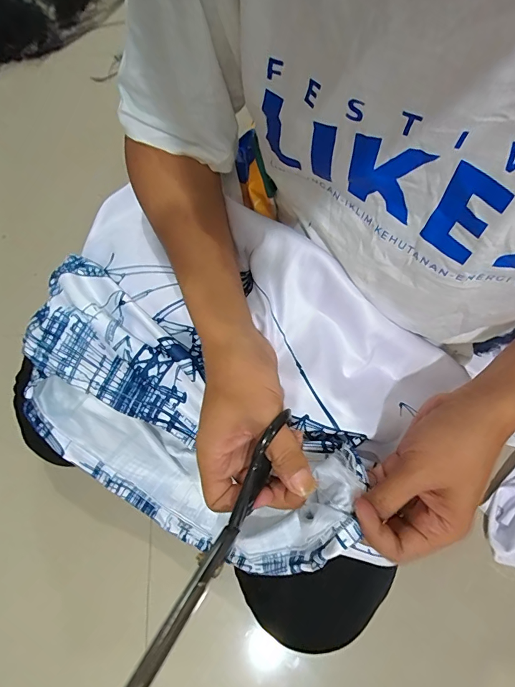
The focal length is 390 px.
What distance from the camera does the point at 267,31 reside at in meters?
0.24

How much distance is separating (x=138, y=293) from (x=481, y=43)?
331 mm

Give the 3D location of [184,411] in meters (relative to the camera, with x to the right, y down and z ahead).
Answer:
(-0.078, 0.073, 0.425)

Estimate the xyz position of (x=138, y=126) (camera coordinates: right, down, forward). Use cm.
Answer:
(-10.9, -20.0, 36.4)

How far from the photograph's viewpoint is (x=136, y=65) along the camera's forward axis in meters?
0.33

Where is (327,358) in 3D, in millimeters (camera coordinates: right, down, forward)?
(67, 14, 379)

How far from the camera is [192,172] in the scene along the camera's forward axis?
368mm

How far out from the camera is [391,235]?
303mm

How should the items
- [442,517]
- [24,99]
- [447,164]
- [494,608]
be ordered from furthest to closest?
[24,99] → [494,608] → [442,517] → [447,164]

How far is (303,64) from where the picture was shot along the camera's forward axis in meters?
0.24

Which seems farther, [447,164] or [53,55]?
[53,55]

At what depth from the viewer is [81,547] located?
553mm

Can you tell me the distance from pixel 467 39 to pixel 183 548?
577mm

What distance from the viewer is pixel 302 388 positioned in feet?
1.23

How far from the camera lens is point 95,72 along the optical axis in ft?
2.80

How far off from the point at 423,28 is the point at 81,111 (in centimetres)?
89.0

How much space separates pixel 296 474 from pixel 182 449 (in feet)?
0.74

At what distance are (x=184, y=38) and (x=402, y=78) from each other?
166mm

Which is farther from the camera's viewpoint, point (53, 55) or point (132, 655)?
point (53, 55)

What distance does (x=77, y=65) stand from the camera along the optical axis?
2.682 feet

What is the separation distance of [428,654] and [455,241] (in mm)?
518

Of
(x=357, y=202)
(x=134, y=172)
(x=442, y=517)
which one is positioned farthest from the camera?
(x=134, y=172)

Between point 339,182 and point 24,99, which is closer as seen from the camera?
point 339,182
